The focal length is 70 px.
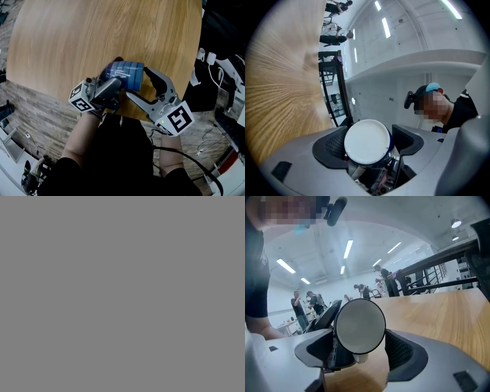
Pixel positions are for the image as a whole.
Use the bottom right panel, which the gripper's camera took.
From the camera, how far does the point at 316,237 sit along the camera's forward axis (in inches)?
71.74

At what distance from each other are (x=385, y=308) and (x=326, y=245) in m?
3.533

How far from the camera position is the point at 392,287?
0.946 metres

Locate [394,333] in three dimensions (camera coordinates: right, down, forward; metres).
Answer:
(0.041, 0.056, 0.092)

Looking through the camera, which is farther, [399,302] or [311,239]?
[311,239]

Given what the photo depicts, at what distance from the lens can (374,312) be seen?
112 mm

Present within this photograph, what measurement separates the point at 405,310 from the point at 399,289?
24.48 inches

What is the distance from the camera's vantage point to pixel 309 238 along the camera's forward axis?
66.26 inches

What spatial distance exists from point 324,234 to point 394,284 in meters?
3.040

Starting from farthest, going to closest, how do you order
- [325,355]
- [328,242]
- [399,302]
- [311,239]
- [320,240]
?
[328,242] → [320,240] → [311,239] → [399,302] → [325,355]

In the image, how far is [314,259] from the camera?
2.818 m

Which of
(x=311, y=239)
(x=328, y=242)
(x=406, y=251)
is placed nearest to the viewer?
(x=311, y=239)

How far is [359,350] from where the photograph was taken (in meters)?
0.077

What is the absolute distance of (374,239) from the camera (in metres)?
3.270

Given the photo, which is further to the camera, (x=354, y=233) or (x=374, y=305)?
(x=354, y=233)

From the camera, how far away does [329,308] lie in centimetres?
11.6

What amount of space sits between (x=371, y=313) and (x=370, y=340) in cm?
3.9

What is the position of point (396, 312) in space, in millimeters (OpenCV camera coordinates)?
(175, 109, 406)

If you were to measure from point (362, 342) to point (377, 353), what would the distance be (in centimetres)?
16.2

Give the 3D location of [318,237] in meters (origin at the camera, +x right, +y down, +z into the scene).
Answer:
(-1.794, -2.172, 1.871)

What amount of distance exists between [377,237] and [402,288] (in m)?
3.707

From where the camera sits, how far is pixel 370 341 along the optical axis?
8.6 cm

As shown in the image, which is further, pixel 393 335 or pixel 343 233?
pixel 343 233
